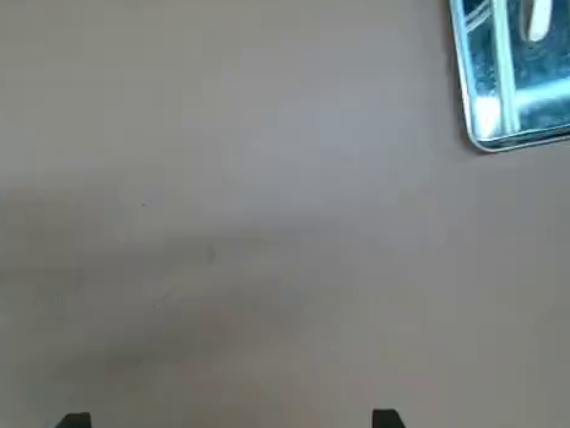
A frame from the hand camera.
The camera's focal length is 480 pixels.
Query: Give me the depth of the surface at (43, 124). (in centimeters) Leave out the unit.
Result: 53.7
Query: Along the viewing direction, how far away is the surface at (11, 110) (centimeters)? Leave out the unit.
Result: 53.6
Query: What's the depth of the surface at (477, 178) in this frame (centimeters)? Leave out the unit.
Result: 54.0
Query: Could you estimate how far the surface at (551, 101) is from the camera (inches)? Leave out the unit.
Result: 21.0
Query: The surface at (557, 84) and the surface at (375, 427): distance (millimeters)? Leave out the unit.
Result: 513
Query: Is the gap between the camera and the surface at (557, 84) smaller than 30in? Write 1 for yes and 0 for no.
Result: 1
